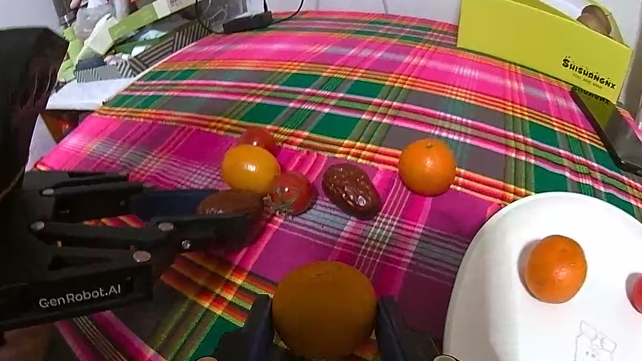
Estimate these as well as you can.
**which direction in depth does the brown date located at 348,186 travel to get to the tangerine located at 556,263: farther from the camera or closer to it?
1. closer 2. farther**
1.

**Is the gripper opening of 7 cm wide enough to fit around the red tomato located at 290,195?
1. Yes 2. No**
1.

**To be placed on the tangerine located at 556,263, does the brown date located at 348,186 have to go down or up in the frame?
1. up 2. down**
2.

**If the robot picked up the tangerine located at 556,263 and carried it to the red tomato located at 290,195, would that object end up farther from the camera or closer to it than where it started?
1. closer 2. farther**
2.

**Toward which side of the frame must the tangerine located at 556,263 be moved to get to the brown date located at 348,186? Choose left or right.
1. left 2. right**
1.

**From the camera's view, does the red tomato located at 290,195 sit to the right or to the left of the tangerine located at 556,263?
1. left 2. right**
1.

